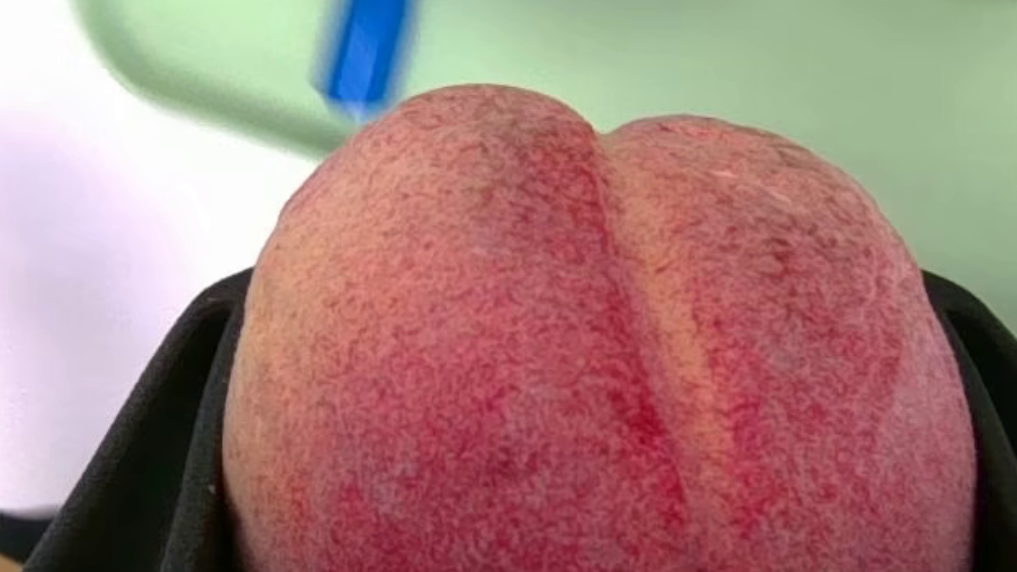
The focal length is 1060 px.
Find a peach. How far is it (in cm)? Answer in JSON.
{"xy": [595, 473], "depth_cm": 7.3}
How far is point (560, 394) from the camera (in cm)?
7.5
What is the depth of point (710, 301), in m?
0.080
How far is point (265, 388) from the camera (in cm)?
8.4
